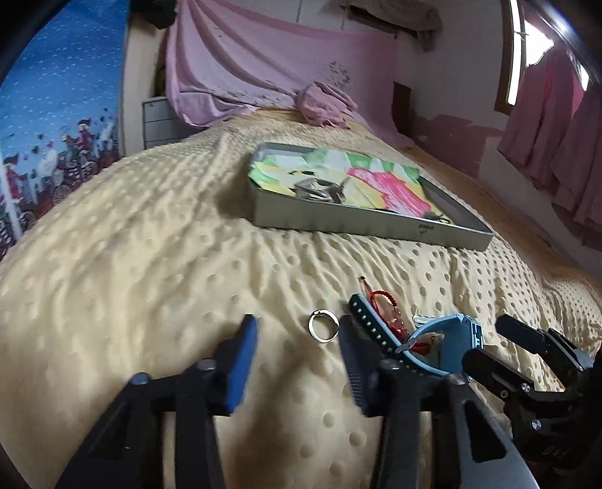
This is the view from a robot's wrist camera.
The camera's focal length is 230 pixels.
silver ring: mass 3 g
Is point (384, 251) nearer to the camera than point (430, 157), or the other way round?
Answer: Of point (384, 251) and point (430, 157), the one nearer the lens is point (384, 251).
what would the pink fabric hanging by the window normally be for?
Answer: covering the window, as a curtain
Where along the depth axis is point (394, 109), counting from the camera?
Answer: Point (394, 109) has a depth from the camera of 56.7in.
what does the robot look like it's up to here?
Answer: It seems to be picking up small items from the bed, perhaps to put them in the tray.
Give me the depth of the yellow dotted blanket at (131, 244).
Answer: Seen from the camera, the yellow dotted blanket at (131, 244) lies at a depth of 5.3in.
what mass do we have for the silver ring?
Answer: 3 g
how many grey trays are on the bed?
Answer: There is one grey tray.
